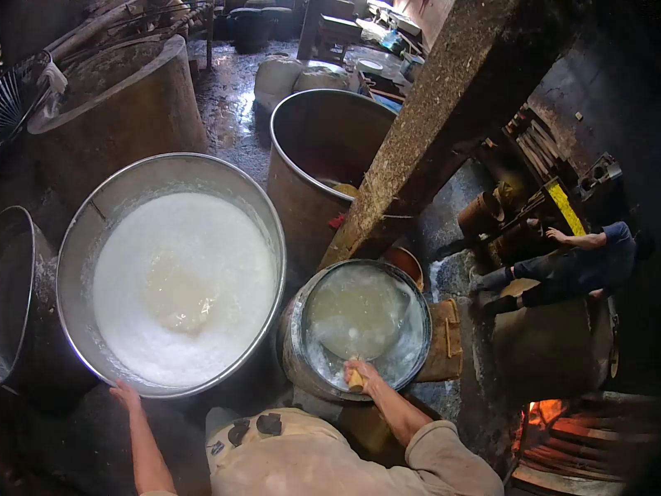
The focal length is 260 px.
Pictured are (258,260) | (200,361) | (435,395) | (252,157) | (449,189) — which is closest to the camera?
(200,361)

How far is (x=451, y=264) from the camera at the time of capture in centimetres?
179.5

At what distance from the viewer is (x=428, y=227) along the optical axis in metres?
1.896

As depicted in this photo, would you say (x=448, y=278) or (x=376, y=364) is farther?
(x=448, y=278)

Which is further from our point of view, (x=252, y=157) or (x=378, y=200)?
(x=252, y=157)

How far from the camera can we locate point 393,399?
0.494 meters

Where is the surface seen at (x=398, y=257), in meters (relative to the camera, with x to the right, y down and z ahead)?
(0.353, 0.048, 1.293)

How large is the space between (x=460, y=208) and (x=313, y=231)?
1.629 m

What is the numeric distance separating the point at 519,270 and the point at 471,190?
1344mm

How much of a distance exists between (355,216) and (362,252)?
0.388 ft

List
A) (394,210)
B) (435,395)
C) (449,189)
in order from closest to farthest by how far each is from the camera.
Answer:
(394,210)
(435,395)
(449,189)

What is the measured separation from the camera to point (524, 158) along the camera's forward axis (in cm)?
175.7

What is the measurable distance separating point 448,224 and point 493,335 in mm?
967

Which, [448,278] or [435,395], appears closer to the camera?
[435,395]

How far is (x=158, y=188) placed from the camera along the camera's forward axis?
2.627 feet

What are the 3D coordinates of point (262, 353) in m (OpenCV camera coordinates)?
(-0.313, 0.496, 1.092)

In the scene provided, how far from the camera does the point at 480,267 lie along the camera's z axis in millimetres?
1931

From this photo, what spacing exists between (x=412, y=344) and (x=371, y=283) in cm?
23.4

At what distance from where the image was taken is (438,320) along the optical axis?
998mm

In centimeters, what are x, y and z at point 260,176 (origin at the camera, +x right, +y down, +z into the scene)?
(-48.8, -50.4, 169.1)

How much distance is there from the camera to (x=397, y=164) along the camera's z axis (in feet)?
1.729

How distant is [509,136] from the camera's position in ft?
6.200

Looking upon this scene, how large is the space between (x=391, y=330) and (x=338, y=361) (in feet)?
0.606
